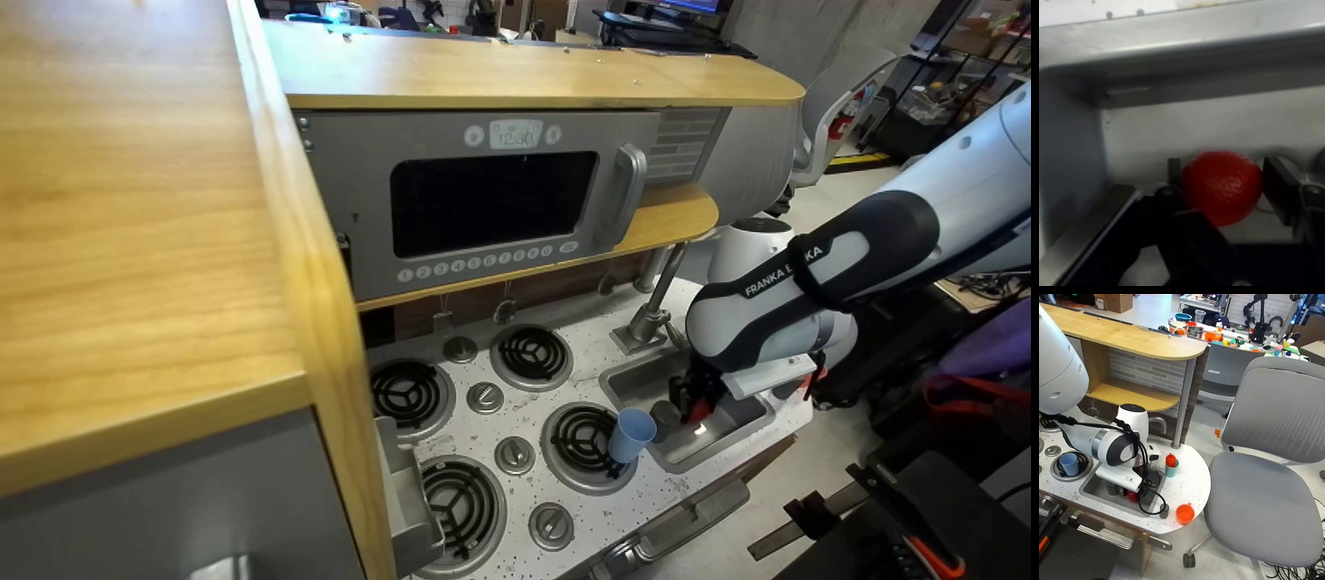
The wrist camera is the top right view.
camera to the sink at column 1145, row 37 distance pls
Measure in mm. ~112mm
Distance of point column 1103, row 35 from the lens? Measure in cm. ~11.3cm
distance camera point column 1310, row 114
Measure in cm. ~17.2cm
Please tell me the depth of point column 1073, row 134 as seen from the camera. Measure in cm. ~15.7cm
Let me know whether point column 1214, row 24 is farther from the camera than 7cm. yes
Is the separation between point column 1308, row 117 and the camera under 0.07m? no
